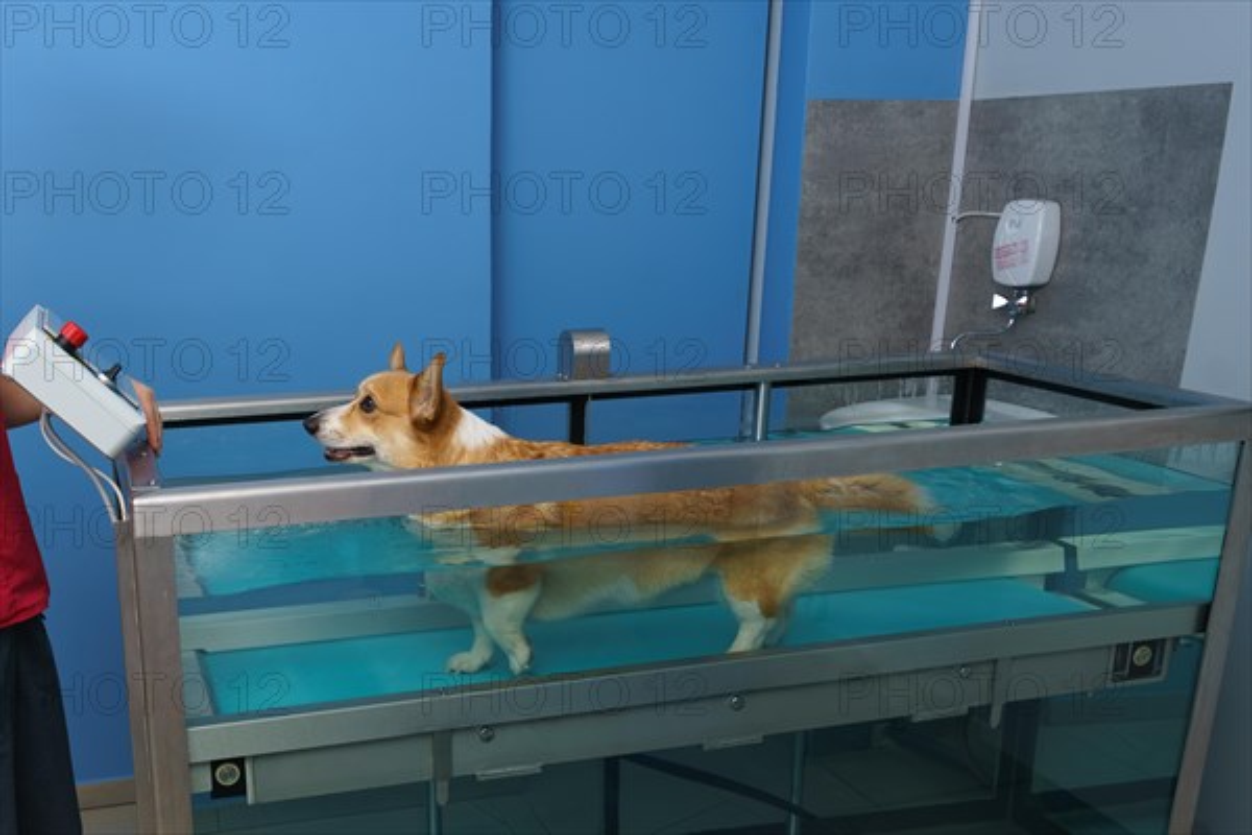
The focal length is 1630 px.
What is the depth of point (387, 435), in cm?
234.3
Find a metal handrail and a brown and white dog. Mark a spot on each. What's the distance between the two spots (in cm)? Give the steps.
Metal handrail: at (666, 472), depth ≈ 221.7 cm
Brown and white dog: at (514, 591), depth ≈ 226.0 cm
Offset in the image plane ≈ 26.9 cm
Depth offset = 226.0 - 221.7 = 4.3 cm
Straight-line distance = sqrt(offset in the image plane^2 + depth offset^2) = sqrt(26.9^2 + 4.3^2) = 27.2 cm
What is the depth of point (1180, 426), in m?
2.517
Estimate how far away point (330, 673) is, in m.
2.228
